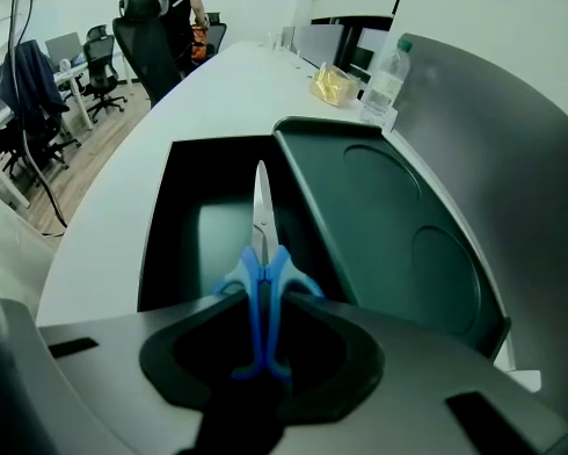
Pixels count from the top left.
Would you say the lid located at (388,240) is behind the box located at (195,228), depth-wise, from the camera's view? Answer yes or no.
no
